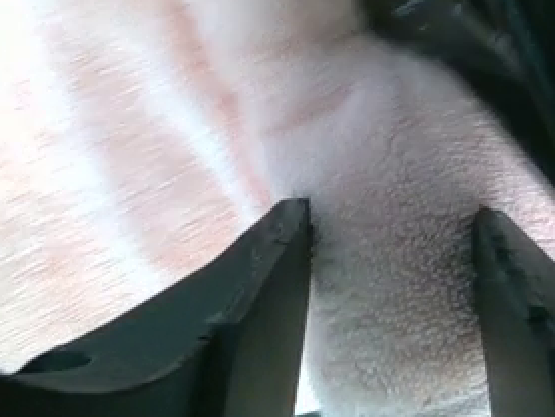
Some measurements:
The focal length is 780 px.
<question>depth of the spot at pixel column 179, row 225
A) 19.5cm
B) 32.1cm</question>
<answer>A) 19.5cm</answer>
<question>distance from camera to the spot at pixel column 21, row 403?
A) 4.6cm
B) 8.7cm</question>
<answer>A) 4.6cm</answer>
<question>When you look at this photo, can you tell me which of the two, the spot at pixel column 79, row 291 or the spot at pixel column 277, row 125, is positioned farther away from the camera that took it?
A) the spot at pixel column 79, row 291
B) the spot at pixel column 277, row 125</question>
<answer>A) the spot at pixel column 79, row 291</answer>
<question>Which one's nearer, the spot at pixel column 275, row 127 or the spot at pixel column 65, row 105?
A) the spot at pixel column 65, row 105
B) the spot at pixel column 275, row 127</question>
<answer>B) the spot at pixel column 275, row 127</answer>
